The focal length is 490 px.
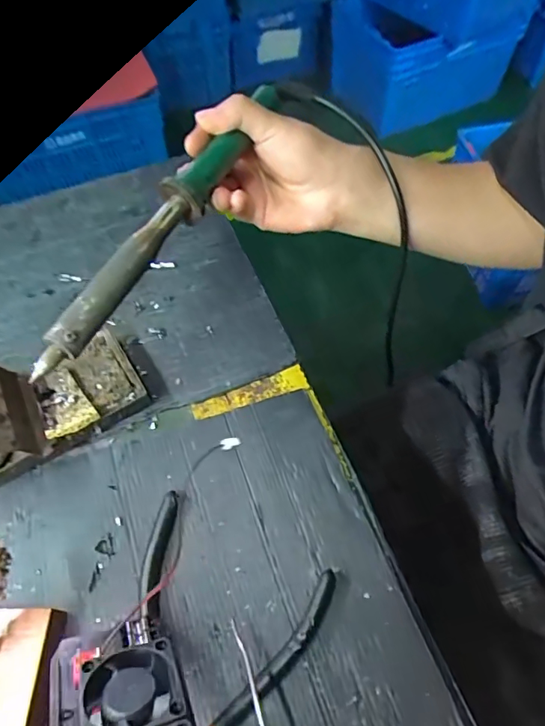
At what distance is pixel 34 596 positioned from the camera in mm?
297

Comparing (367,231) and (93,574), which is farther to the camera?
(367,231)

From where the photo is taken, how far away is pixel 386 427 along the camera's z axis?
1.486 ft

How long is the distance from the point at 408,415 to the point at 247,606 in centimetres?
21.9

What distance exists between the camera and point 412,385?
464 mm

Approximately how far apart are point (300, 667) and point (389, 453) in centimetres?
21.0

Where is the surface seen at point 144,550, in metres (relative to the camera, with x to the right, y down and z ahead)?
(-0.081, 0.119, 0.310)

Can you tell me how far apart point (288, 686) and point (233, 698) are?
3.1 cm

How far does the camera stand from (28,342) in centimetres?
40.5

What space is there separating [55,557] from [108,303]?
165 mm

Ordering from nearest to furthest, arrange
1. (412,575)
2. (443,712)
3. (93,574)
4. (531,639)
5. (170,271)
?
(443,712) → (93,574) → (531,639) → (412,575) → (170,271)

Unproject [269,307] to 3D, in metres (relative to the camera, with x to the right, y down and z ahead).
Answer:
(-0.003, -0.046, 0.413)

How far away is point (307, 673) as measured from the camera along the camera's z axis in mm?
272

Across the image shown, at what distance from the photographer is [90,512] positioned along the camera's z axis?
12.74 inches

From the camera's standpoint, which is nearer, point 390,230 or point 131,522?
point 131,522

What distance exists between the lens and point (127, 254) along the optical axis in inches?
11.16

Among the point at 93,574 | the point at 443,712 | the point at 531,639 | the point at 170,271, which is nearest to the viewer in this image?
the point at 443,712

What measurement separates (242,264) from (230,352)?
3.46 inches

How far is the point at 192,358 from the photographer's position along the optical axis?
0.388 meters

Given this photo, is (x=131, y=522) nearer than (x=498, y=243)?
Yes

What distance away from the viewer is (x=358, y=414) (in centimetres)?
46.7

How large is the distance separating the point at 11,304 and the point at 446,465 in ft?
1.290

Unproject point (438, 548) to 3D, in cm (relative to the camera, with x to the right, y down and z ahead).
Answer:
(13.4, 15.0, 39.6)
